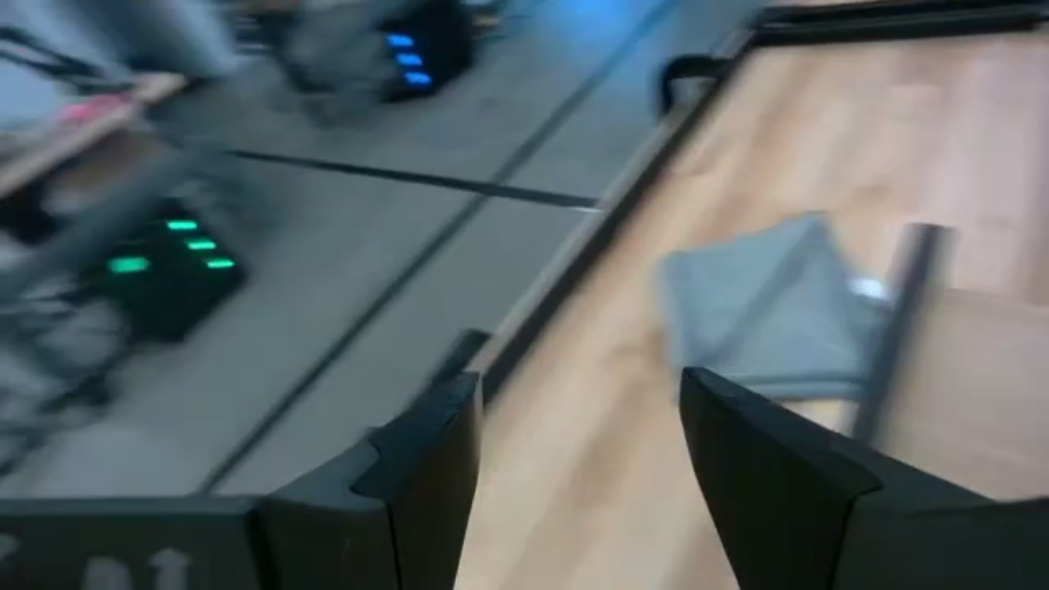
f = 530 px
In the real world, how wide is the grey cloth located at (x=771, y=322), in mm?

151 millimeters

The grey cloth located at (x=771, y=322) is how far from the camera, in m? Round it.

0.42 meters

